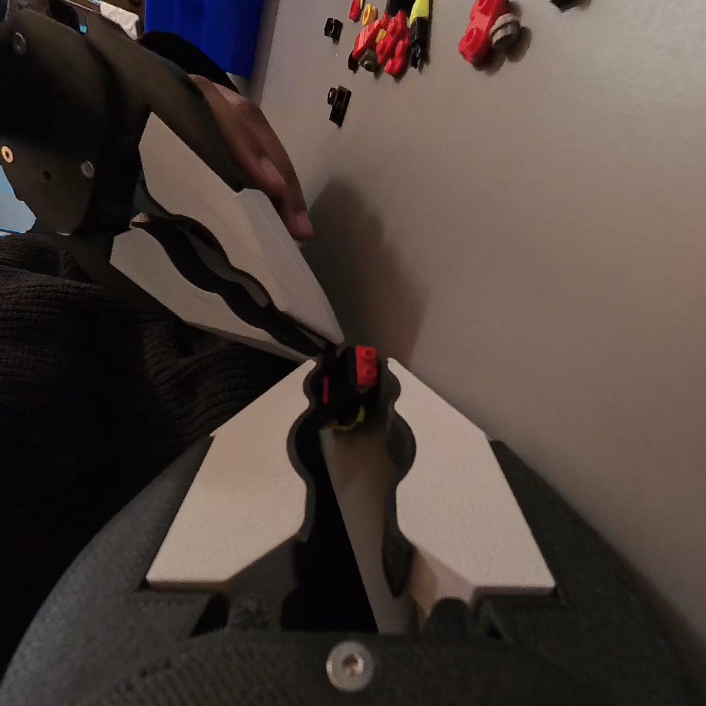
A string stretched from the assembly at column 344, row 391 to the surface at column 109, row 70 would measure 13.8cm.
The segment joining the surface at column 450, row 112 and the red two-stud brick at column 366, row 364 has a length of 8.9cm.
From the lens, the red two-stud brick at column 366, row 364 is about 14.9cm away.
The Euclidean distance from the surface at column 227, row 531 to the surface at column 698, row 321 measures 9.2cm.
